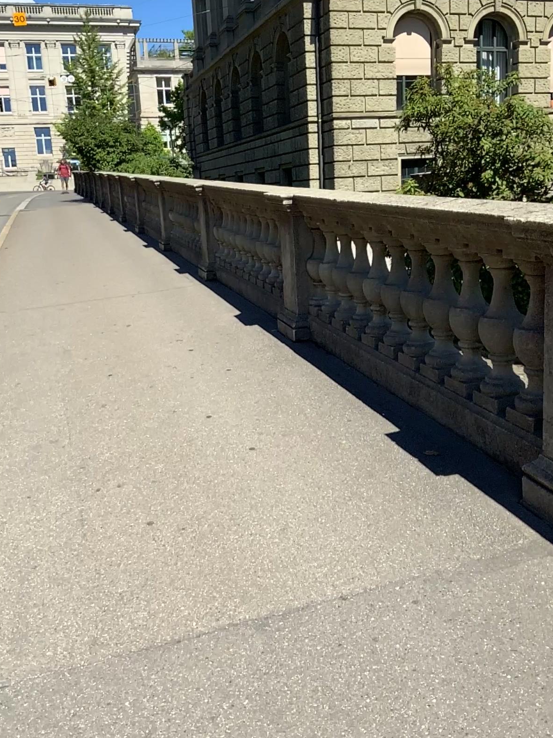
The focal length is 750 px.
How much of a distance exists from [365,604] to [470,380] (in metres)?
1.44

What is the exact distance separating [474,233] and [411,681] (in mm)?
1786

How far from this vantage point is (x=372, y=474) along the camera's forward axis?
315cm

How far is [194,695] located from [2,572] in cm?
100

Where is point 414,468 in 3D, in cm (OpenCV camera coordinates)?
(59, 42, 319)

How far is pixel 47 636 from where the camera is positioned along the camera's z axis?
7.39 feet

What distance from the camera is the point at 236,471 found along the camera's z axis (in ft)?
10.8

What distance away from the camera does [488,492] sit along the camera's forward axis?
2.93 meters

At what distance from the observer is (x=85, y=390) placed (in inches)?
174

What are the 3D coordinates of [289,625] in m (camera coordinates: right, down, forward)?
(0.04, 0.75, 2.21)

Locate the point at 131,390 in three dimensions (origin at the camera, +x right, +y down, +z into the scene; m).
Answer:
(-0.85, 0.13, 4.39)

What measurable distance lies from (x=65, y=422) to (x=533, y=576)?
2564 mm

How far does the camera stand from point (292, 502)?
2957 millimetres

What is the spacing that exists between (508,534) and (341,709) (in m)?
1.02

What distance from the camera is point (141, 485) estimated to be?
323 centimetres

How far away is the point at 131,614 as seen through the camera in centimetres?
232

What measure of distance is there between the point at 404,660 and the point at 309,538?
28.3 inches

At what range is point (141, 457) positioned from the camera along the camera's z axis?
3520 mm
